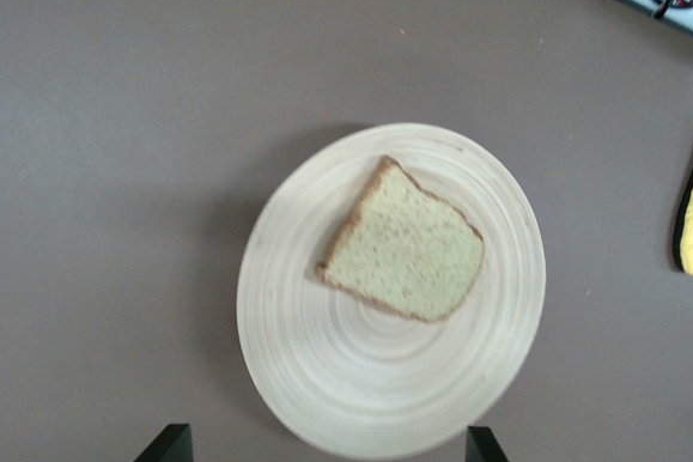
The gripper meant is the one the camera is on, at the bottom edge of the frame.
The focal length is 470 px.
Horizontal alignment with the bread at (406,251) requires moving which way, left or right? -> Right
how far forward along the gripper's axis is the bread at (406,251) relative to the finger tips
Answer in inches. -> Approx. 10.0 inches
